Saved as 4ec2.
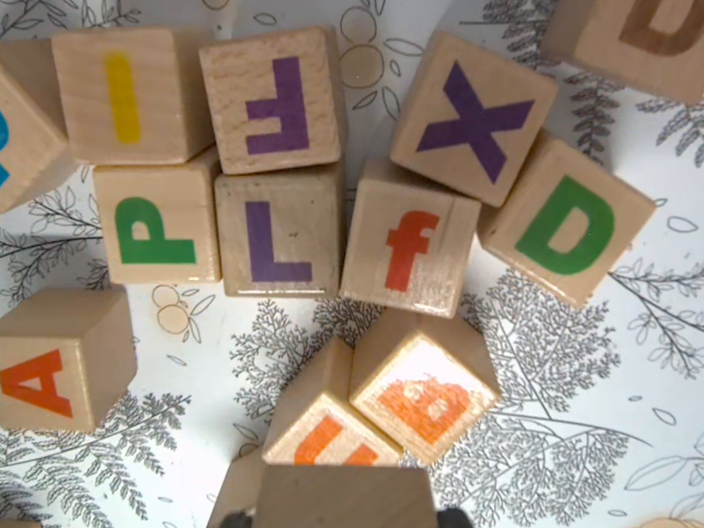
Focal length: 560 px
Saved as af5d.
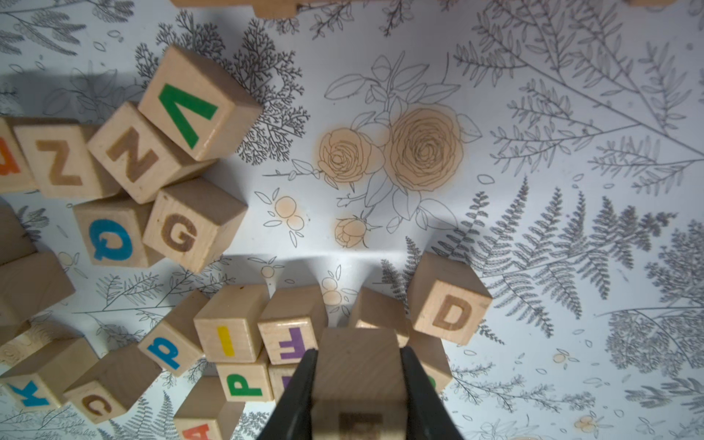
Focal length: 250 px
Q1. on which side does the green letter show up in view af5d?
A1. Left.

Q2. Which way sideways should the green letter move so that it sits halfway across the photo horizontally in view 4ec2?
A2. Left.

